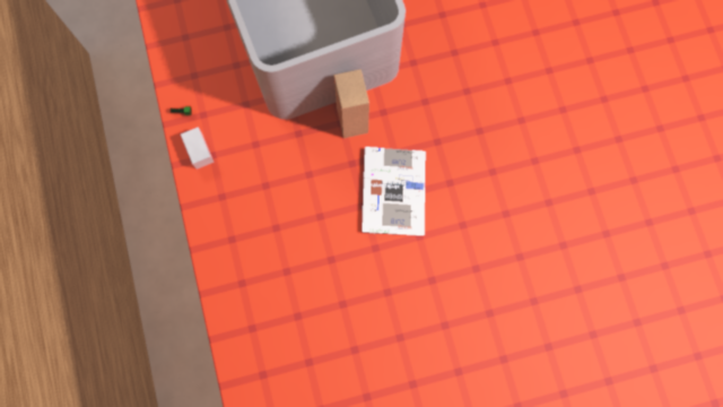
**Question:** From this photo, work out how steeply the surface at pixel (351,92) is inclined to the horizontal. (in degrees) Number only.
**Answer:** 0

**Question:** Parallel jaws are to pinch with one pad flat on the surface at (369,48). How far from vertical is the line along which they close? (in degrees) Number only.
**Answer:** 90

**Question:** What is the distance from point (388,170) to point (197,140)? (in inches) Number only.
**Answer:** 9.9

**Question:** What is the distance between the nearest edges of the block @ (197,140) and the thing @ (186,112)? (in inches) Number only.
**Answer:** 1.1

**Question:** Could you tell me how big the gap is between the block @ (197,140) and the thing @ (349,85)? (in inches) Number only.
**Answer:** 6.9

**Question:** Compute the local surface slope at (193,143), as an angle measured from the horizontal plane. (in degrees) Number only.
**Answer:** 0

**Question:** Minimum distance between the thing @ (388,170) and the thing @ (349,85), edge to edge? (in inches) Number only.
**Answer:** 0.8

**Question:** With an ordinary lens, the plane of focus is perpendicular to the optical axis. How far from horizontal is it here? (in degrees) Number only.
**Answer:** 14

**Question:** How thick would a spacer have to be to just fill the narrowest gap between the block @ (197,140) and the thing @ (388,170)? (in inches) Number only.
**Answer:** 7.9

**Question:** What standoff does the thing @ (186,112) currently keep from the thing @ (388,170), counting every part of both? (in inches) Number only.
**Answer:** 9.4

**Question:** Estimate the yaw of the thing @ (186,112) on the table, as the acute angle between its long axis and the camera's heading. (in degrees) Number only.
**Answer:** 89

